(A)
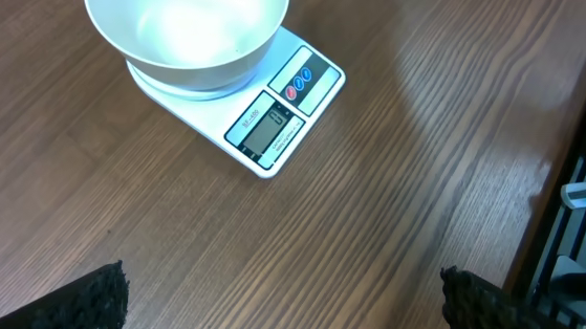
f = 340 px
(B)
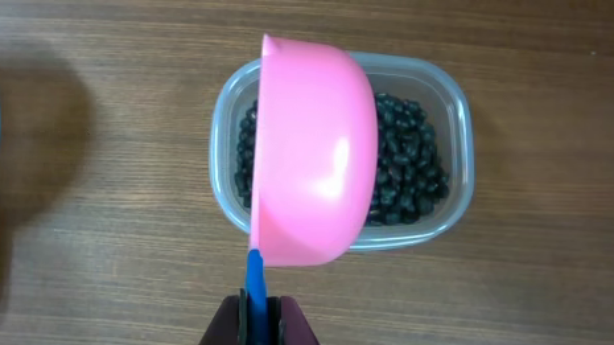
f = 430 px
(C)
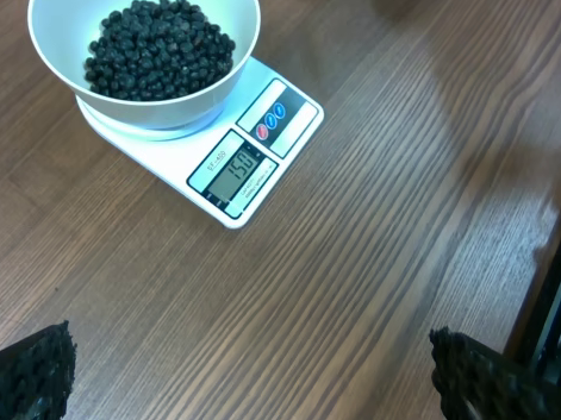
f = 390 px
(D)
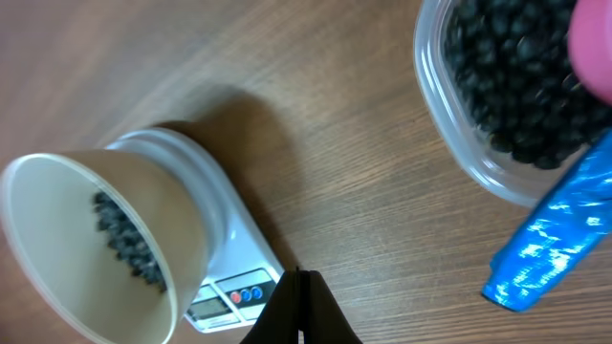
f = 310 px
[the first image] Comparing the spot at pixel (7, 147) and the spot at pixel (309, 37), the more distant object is the spot at pixel (309, 37).
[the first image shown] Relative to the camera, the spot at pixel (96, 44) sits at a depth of 37 centimetres.
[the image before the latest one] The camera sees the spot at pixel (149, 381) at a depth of 29 centimetres.
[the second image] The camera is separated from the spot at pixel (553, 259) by 35 centimetres.
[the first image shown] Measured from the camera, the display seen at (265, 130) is 34 centimetres away.
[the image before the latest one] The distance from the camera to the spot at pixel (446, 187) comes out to 39 centimetres.
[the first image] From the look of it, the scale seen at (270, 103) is 35 centimetres from the camera.
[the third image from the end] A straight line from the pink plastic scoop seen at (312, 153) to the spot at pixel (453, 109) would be 20 centimetres long.
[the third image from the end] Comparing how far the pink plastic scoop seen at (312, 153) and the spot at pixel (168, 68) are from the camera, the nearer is the pink plastic scoop seen at (312, 153).
